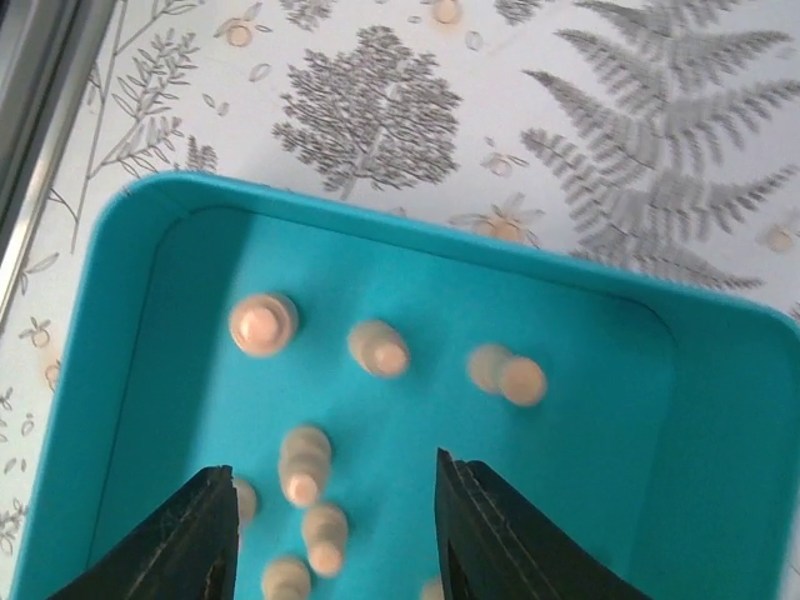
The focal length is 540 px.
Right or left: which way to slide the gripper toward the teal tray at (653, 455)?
right
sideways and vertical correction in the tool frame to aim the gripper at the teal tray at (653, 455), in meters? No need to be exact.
right by 0.11 meters; down by 0.06 meters
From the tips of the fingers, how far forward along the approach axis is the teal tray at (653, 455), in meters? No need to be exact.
~0.08 meters
